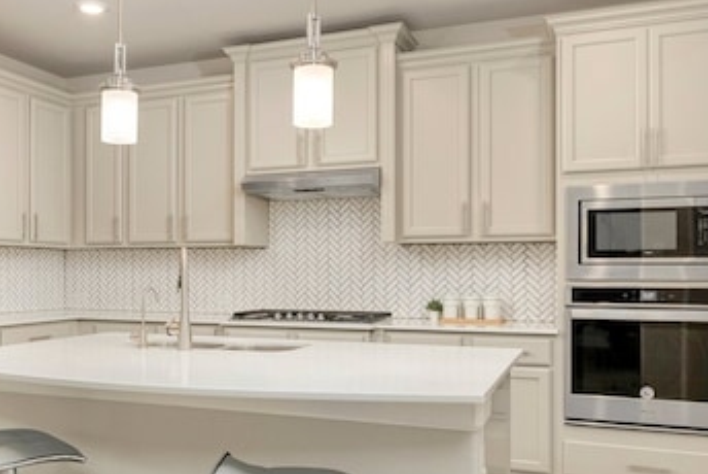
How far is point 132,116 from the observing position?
8.16ft

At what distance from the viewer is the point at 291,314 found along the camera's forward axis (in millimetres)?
4762

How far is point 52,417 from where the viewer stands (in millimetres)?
2542

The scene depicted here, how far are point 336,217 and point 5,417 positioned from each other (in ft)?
9.10

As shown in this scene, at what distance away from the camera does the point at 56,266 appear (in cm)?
552

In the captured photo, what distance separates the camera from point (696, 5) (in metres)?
3.91

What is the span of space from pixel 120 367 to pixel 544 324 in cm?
285

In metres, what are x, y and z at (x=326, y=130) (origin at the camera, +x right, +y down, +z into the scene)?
(-0.18, -0.64, 4.52)

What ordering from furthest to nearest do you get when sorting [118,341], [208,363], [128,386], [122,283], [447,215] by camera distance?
[122,283], [447,215], [118,341], [208,363], [128,386]

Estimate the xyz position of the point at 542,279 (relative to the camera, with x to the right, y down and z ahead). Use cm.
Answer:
(111, 26, 458)

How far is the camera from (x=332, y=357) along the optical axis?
2592 millimetres

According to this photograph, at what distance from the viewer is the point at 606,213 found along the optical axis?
4003 mm

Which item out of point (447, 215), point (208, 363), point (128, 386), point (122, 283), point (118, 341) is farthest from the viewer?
point (122, 283)

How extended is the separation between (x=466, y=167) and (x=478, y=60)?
62 centimetres

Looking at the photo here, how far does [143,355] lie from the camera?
2569 mm

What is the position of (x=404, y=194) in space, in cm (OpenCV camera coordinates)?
(29, -25, 453)

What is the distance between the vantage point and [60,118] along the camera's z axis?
17.0 ft

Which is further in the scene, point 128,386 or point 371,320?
point 371,320

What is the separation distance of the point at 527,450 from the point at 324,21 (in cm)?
276

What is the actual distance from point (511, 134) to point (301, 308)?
1767mm

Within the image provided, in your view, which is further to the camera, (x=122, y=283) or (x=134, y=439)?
(x=122, y=283)

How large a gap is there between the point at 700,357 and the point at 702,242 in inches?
22.2

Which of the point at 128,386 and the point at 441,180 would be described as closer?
the point at 128,386
